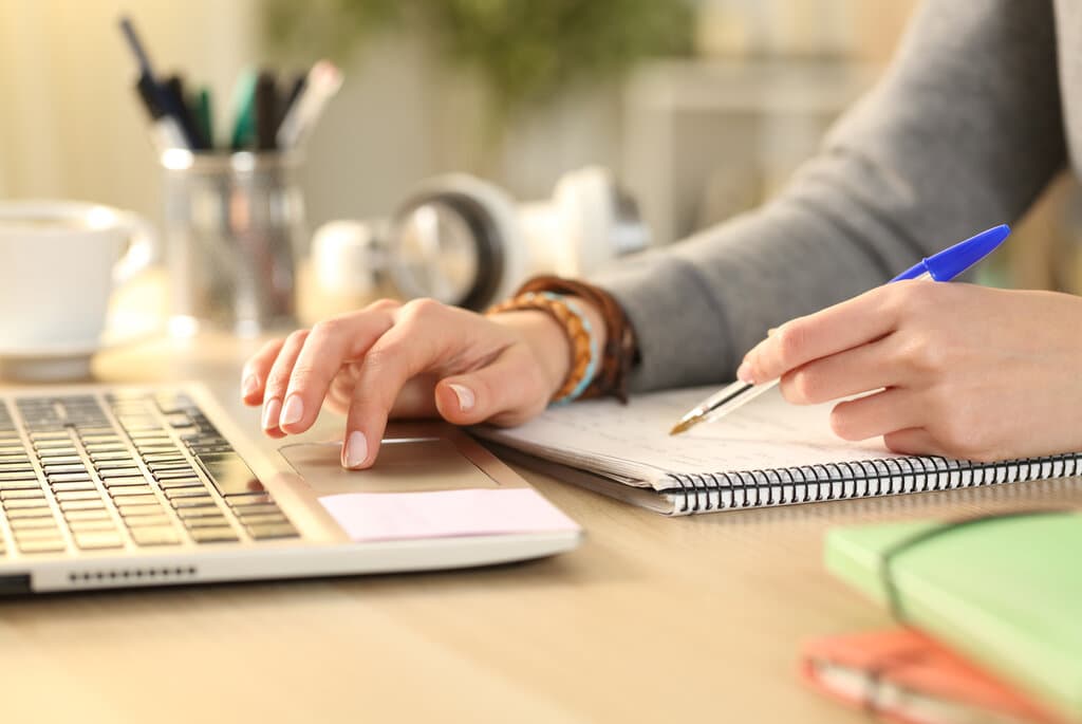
### How far into the scene is the blue pen at column 918, row 270, counting from the camera in cm?
approximately 68.0 cm

### Distance of the pink sticky note from the lens in cm?
approximately 59.5 cm

### Depth comparison between the surface at column 990, row 617 and the surface at column 206, row 314: which is farther?
the surface at column 206, row 314

### Find the depth of the surface at column 418, row 326. Report lengths in cm.
approximately 70.0 cm

